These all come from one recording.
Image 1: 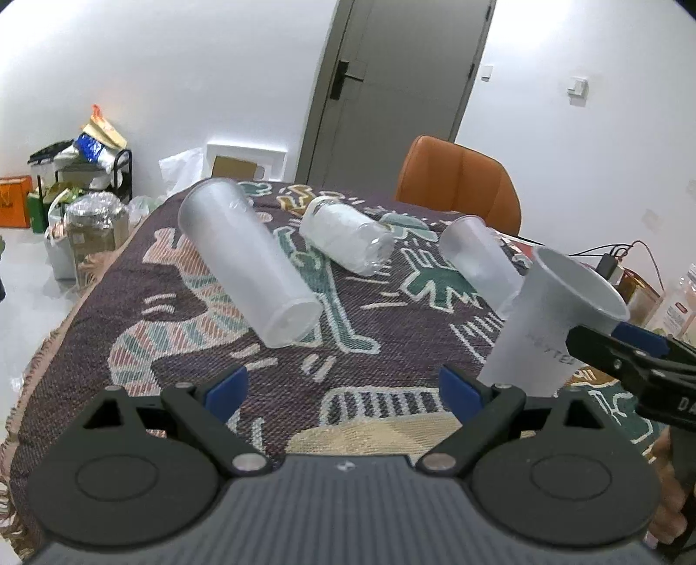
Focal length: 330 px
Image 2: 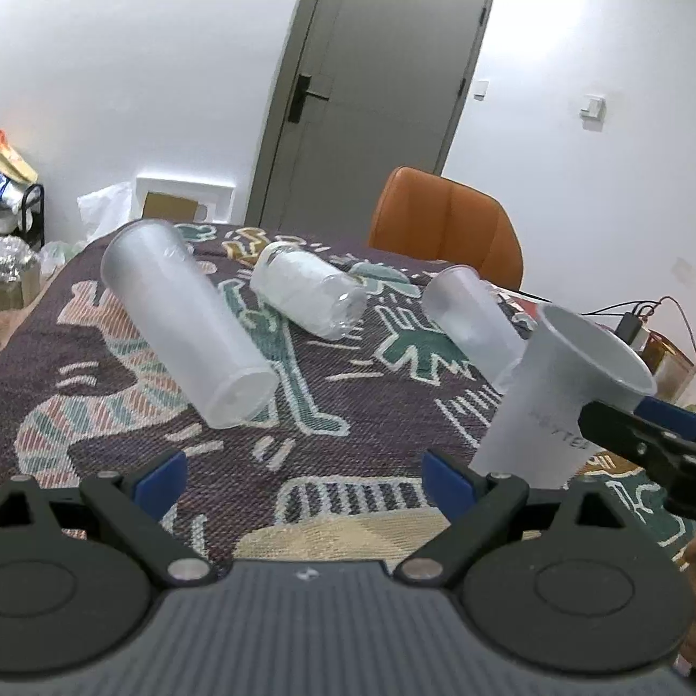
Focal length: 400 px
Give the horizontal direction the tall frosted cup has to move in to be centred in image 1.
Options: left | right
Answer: right
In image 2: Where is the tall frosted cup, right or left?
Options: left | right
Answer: left
